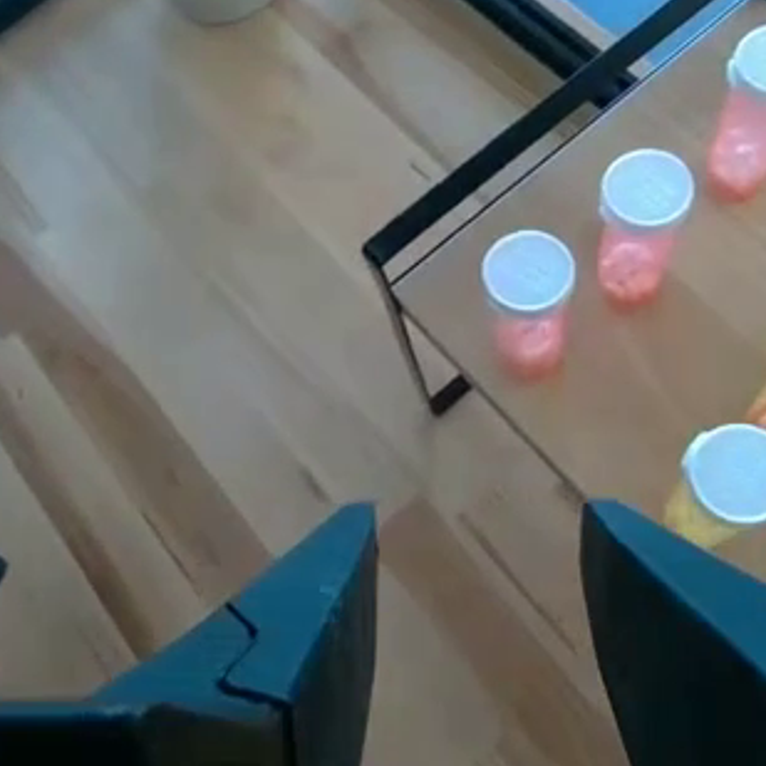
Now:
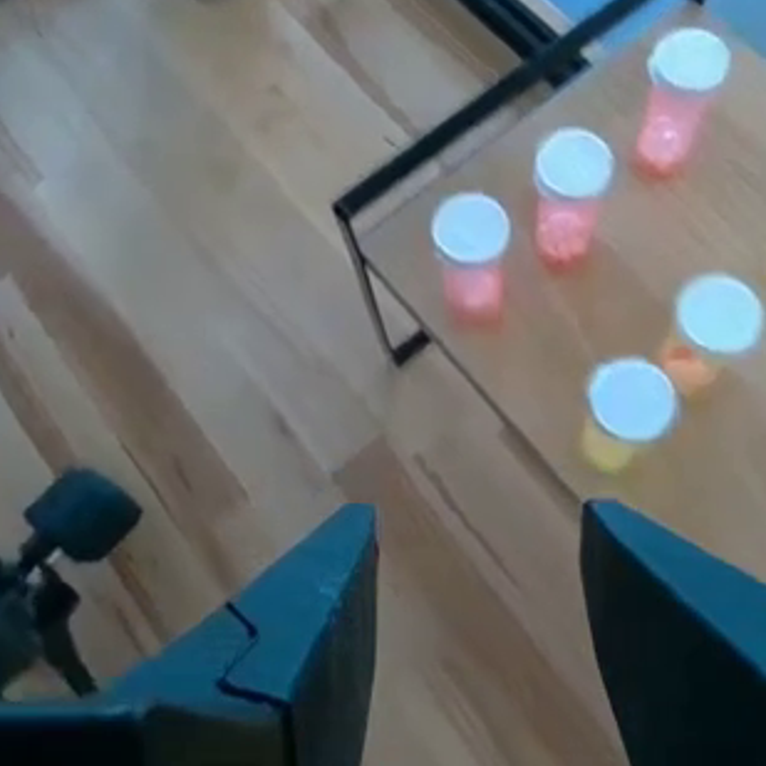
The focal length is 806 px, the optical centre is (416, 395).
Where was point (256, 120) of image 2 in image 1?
[273, 154]
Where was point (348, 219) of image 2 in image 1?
[381, 264]
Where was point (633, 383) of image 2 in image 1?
[740, 451]
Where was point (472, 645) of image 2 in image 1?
[534, 730]
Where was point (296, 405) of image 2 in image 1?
[326, 462]
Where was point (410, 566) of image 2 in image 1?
[460, 640]
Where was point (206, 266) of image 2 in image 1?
[225, 313]
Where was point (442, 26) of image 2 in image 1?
[468, 44]
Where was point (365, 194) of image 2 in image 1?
[403, 237]
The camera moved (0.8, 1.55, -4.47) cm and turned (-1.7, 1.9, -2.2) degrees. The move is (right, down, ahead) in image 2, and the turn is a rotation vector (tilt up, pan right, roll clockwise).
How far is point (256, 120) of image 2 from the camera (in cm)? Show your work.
Match in image 1: (273, 154)
Lens distortion: small
Without the rotation = (273, 154) rotated by (1.7, -1.9, 2.2) degrees = (254, 120)
Disparity in x = 254 − 256 = -2 px, too small to triangulate
Depth by eye ≈ 56.0 cm
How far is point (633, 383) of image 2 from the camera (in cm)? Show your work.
Match in image 1: (740, 451)
Lens distortion: small
Without the rotation = (740, 451) rotated by (1.7, -1.9, 2.2) degrees = (707, 438)
Disparity in x = 707 − 633 = 74 px
Pixels from centre = 707 − 416 = 291 px
Depth = (focal length × move right − pixels from centre × move ahead) / disparity = (806 × 0.8 − 291 × (-4.47)) / 74 = (644.8 − (-1300.77)) / 74 = 1945.57 / 74 = 26.3 cm
